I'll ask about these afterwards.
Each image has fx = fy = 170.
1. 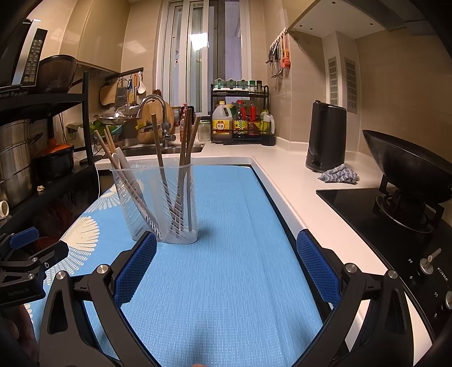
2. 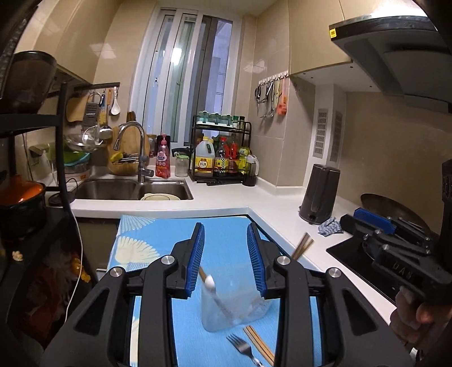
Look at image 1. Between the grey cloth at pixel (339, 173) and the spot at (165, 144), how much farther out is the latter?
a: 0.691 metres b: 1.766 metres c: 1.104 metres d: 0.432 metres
a
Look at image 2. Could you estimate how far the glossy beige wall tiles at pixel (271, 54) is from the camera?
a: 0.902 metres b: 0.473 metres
a
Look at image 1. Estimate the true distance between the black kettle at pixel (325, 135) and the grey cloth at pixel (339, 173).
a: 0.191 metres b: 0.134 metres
b
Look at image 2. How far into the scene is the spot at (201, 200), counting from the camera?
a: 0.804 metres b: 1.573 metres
a
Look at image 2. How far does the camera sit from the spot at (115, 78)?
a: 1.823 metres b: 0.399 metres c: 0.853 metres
c
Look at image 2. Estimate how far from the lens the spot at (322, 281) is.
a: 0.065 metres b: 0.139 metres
a
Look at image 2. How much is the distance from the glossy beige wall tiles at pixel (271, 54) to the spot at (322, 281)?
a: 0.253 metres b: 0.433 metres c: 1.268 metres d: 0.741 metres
c
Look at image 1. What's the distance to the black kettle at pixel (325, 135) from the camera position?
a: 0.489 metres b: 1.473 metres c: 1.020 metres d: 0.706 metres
a
